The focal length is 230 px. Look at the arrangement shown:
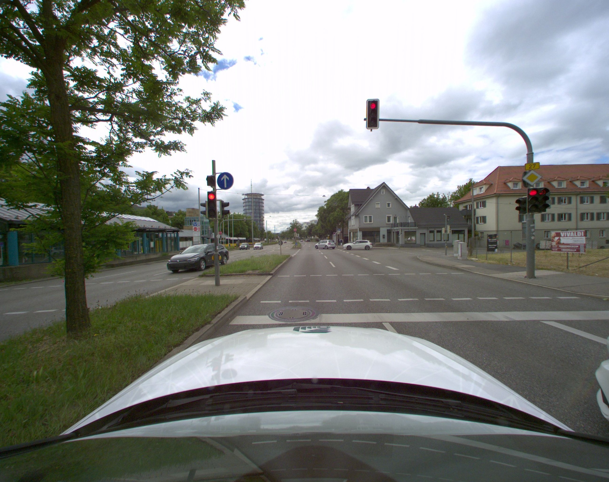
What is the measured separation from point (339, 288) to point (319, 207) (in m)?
55.8

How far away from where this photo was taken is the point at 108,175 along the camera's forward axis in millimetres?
3892

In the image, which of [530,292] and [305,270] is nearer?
[530,292]

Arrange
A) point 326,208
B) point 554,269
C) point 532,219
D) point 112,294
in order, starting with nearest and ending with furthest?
1. point 112,294
2. point 554,269
3. point 532,219
4. point 326,208

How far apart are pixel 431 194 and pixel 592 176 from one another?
86.0ft

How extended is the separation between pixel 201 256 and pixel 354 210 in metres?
38.7

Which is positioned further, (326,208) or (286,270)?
(326,208)

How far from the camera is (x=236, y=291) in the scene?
6842 millimetres

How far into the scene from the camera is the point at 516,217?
3962cm

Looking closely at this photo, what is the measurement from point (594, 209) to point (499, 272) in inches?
2025

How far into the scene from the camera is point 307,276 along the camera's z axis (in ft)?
32.0

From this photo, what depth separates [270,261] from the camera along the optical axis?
1286 centimetres

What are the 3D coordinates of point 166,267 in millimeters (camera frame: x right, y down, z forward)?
(-9785, 1923, 15668)

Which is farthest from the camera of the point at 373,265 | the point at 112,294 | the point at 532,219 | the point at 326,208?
the point at 326,208

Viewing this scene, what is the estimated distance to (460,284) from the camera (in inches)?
298

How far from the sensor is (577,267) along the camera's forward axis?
8773 mm

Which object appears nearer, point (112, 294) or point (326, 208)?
point (112, 294)

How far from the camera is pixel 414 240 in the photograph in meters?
39.7

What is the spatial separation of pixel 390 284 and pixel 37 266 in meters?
18.0

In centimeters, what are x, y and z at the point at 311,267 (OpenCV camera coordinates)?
(16, 153, 1294)

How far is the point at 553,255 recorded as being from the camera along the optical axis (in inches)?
537

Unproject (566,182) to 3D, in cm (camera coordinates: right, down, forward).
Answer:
(4519, -976, 3990)

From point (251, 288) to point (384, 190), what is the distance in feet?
135
